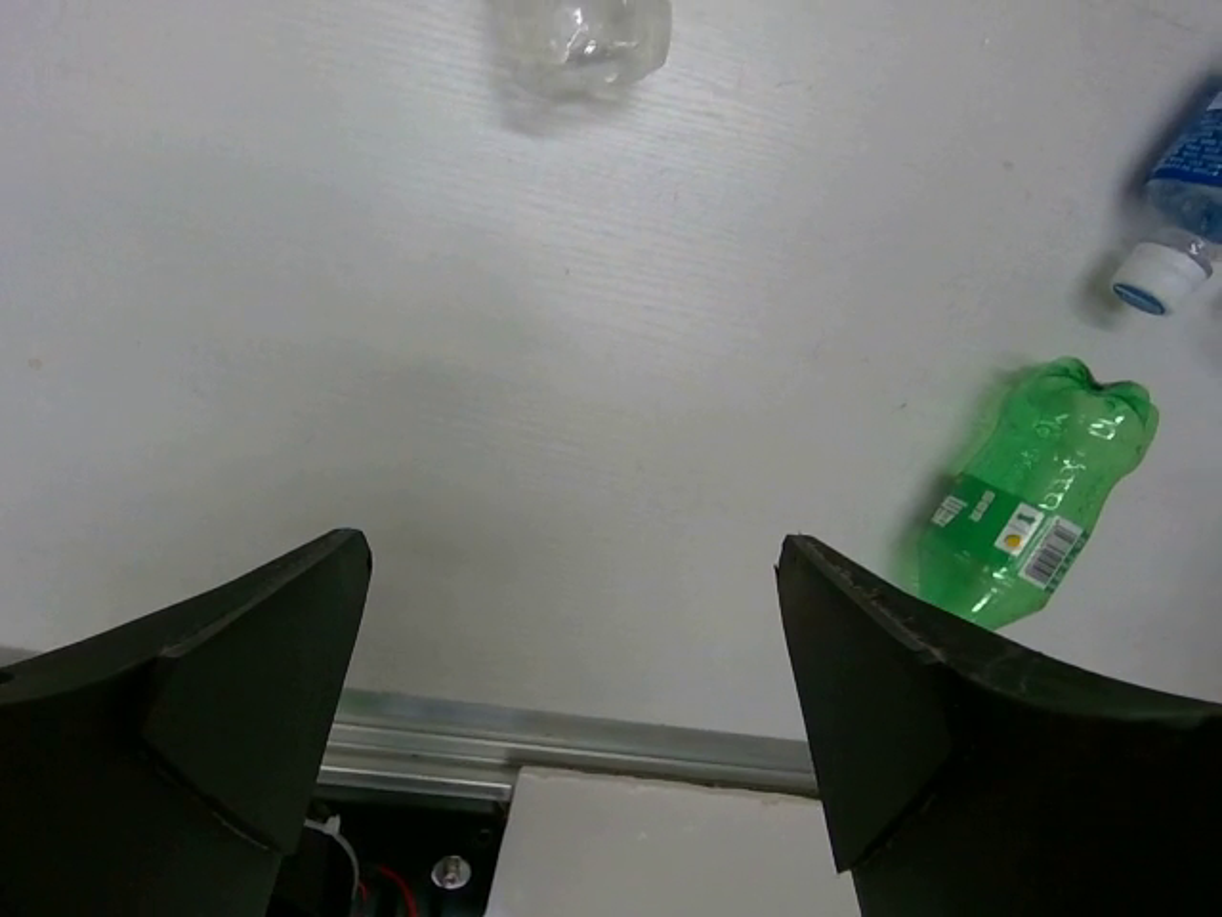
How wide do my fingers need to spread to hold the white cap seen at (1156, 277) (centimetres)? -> 2.9 cm
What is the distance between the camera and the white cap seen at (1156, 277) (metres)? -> 0.328 m
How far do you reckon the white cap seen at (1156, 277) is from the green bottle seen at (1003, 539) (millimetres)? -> 135 mm
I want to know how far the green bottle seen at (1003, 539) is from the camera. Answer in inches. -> 12.7 in
